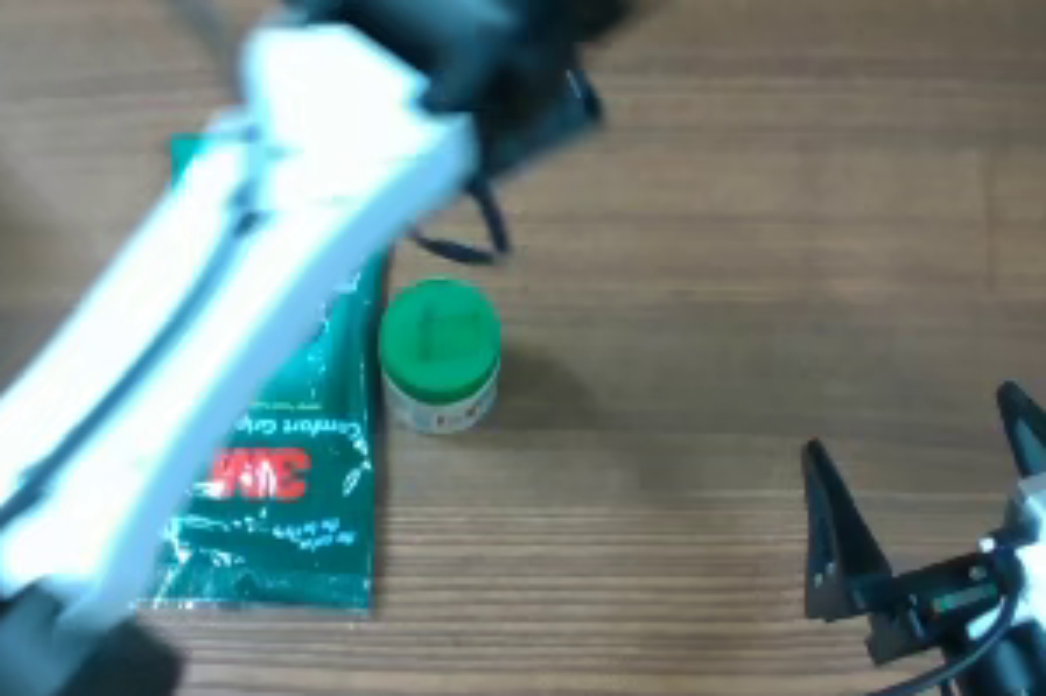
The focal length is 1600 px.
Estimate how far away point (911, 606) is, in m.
0.672
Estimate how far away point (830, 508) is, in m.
0.704
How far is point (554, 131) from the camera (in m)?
0.667
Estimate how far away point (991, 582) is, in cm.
67.6
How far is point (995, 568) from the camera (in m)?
0.679
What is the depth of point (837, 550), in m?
0.688
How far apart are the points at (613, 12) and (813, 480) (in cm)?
26.3
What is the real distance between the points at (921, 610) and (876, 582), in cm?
2.2
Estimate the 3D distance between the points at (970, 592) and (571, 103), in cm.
26.8
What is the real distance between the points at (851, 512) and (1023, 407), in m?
0.103
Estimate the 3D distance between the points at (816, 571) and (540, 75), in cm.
33.3
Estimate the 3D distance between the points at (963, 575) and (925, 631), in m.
0.030
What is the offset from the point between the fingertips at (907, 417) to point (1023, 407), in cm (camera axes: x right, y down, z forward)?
5.0, -0.5, -1.1
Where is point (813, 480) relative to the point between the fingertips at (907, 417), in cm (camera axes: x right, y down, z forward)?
-4.6, 2.9, -0.9
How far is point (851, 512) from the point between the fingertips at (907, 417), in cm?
6.9
